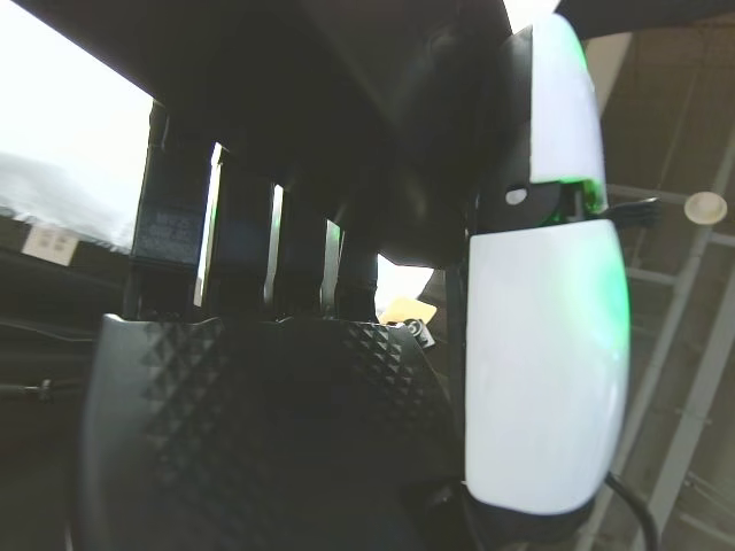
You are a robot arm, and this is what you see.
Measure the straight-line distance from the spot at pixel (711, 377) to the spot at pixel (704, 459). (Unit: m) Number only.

0.45

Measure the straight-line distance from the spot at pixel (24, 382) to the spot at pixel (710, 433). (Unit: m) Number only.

2.78

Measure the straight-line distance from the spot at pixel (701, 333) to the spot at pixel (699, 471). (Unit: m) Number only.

0.75

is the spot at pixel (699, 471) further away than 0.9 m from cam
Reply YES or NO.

YES

